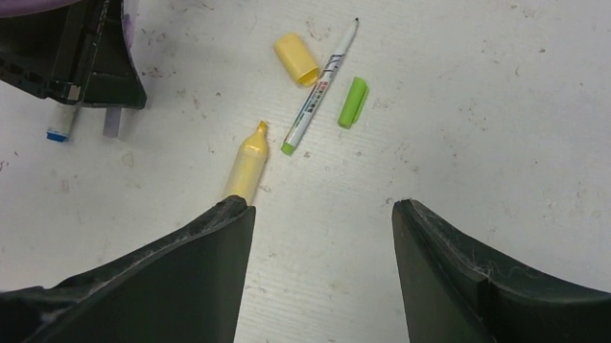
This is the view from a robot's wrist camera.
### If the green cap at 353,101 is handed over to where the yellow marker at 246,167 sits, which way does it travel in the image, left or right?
left

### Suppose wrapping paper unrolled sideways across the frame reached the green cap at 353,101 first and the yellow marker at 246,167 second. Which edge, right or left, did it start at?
right

